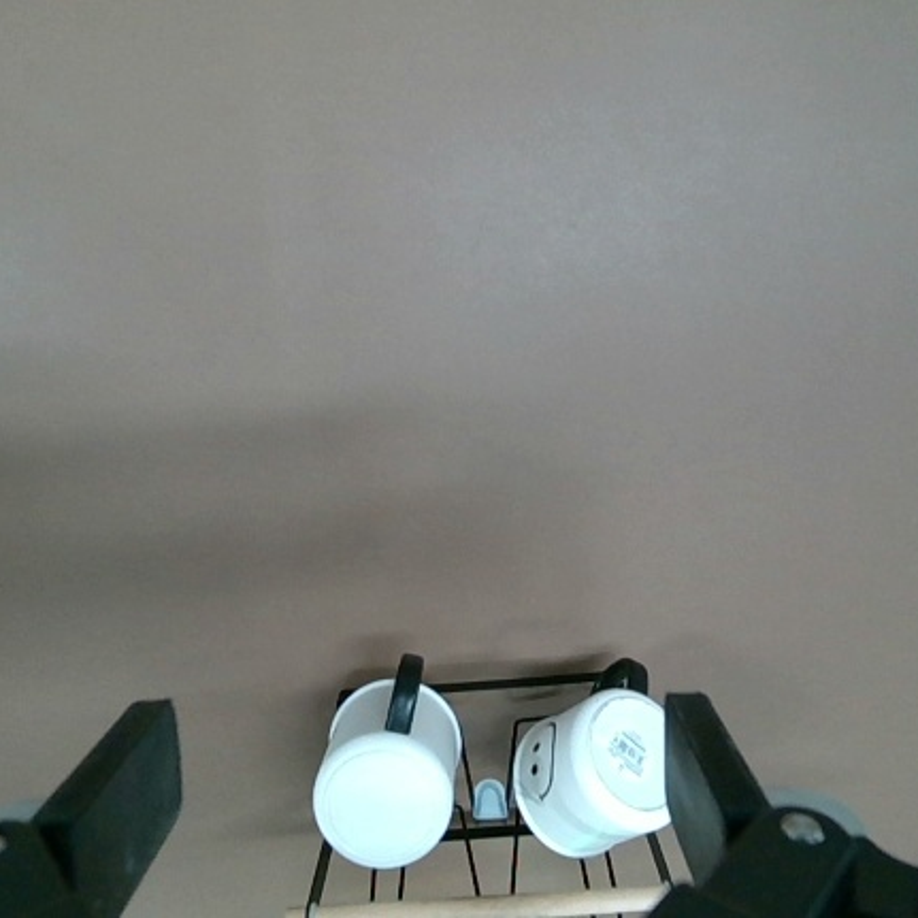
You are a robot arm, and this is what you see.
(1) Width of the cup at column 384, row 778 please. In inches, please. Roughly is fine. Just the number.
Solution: 3
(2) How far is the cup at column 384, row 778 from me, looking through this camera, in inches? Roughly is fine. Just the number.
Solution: 20
